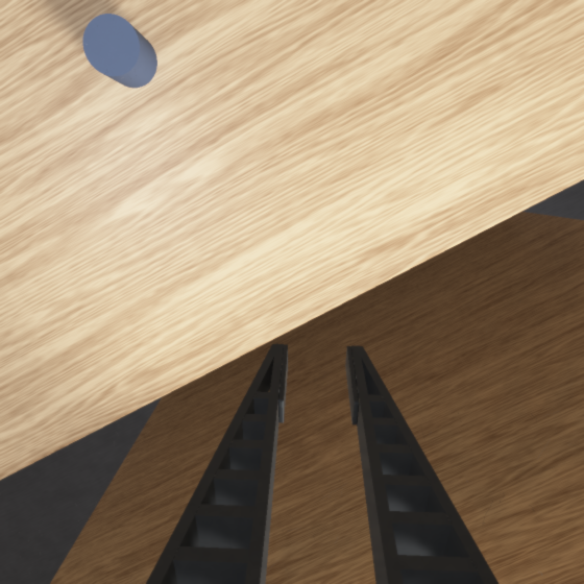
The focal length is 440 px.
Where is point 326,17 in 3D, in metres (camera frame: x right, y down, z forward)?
(0.023, -0.184, 0.291)

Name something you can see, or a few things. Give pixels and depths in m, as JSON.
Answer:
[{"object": "cylinder", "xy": [119, 51], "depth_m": 0.265}]

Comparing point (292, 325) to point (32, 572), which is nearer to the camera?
point (292, 325)

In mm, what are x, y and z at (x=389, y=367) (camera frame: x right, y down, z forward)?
(146, 113, 652)

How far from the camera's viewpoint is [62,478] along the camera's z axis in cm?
125.0

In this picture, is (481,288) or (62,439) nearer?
(62,439)

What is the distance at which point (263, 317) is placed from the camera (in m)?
0.345

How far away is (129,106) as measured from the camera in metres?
0.306

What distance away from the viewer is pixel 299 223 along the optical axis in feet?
1.069

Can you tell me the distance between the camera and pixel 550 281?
0.642 metres

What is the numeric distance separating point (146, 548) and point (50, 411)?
294mm

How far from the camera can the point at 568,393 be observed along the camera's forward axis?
42.9cm

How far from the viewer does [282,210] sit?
32.3 cm

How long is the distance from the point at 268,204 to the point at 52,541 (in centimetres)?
145.7

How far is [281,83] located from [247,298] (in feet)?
0.515

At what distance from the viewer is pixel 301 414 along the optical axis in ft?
2.162

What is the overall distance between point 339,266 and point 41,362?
0.832 ft

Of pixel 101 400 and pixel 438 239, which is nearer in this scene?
pixel 438 239
